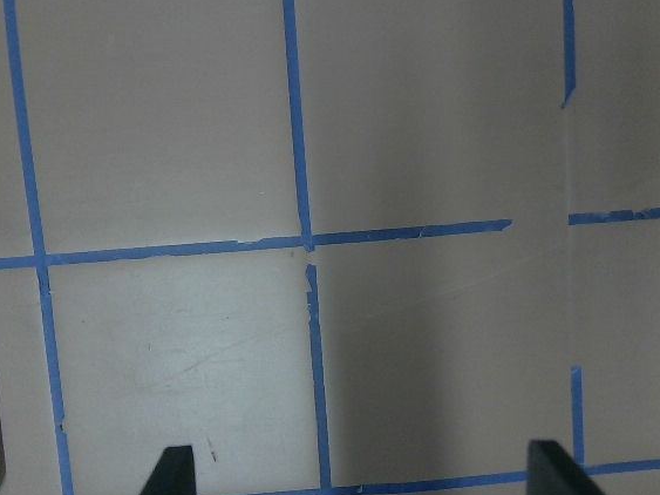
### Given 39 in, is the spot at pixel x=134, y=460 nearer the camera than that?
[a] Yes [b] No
a

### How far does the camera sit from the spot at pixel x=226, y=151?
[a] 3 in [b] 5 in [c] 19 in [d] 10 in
c

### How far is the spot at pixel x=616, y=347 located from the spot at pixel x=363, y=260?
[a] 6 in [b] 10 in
b

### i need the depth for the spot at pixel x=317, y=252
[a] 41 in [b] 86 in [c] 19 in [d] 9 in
c

